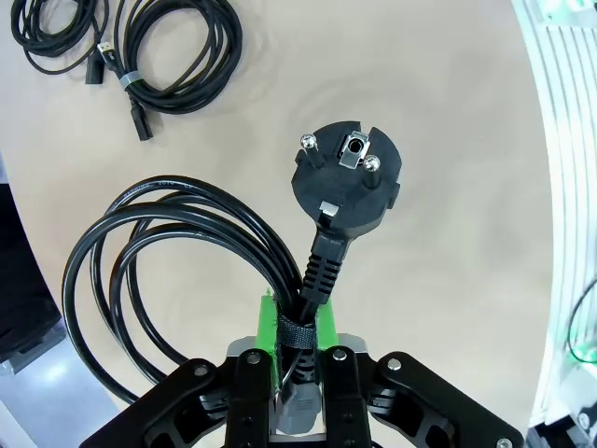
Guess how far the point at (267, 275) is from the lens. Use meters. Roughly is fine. 0.14
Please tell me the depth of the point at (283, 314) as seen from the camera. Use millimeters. 138
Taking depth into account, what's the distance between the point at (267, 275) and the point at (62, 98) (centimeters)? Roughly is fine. 32
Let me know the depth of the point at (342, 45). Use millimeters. 257
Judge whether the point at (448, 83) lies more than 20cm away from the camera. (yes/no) yes
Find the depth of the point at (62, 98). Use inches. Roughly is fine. 11
